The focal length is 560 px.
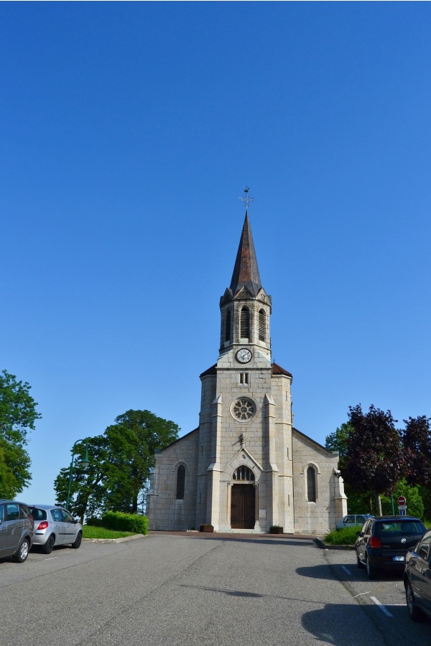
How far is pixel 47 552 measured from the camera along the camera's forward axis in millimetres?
16969

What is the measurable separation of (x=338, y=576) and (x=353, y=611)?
16.3 ft

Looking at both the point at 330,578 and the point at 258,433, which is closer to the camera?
the point at 330,578

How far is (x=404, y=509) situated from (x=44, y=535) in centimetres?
1615

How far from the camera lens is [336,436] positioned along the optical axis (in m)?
61.3

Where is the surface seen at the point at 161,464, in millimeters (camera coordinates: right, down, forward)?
(-4382, 11405, 45594)

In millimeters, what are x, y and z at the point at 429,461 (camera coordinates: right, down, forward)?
(10468, 6808, 27641)

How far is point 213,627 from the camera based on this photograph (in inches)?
289

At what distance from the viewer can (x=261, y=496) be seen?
40.9 m

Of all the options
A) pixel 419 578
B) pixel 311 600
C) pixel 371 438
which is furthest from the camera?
pixel 371 438

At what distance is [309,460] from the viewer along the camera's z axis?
4419 centimetres

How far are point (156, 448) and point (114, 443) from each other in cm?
1497

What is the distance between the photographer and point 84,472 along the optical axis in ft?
154

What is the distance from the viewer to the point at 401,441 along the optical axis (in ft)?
91.0

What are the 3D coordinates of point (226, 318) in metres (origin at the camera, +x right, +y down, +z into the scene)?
(0.96, -0.40, 48.59)

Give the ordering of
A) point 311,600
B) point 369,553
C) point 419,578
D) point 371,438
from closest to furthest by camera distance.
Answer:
1. point 419,578
2. point 311,600
3. point 369,553
4. point 371,438

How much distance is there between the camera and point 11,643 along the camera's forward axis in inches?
247

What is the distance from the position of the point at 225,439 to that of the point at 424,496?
114ft

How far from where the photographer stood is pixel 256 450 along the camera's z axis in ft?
139

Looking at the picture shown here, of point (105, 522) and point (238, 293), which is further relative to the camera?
point (238, 293)

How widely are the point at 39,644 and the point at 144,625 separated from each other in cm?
150

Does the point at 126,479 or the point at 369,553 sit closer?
the point at 369,553

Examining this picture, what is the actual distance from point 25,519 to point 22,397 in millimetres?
39036
